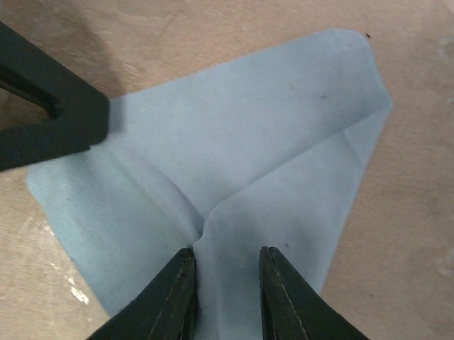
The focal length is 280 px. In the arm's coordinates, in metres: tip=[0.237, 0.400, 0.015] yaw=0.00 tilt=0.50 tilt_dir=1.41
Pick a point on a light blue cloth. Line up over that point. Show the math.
Light blue cloth: pixel (240, 156)
Going straight down, the gripper lands at: (228, 262)
Gap right in the picture: about 0.004 m
Gap up in the picture: about 0.038 m
Picture right, in the arm's axes = (cos(yaw), sin(yaw)) = (cos(0.00), sin(0.00)) = (1.000, 0.000)
Picture up, in the arm's axes = (-sin(yaw), cos(yaw)) = (0.000, 1.000)
Move = gap right * picture right + gap up * picture up = 0.004 * (1.000, 0.000) + 0.038 * (0.000, 1.000) = (0.004, 0.038) m
New position = tip + move = (0.237, 0.400) + (0.004, 0.038) = (0.241, 0.438) m
Length of the move = sqrt(0.004^2 + 0.038^2) = 0.038 m
Lined up before moving (within 0.02 m)? 0.038 >= 0.02, so no
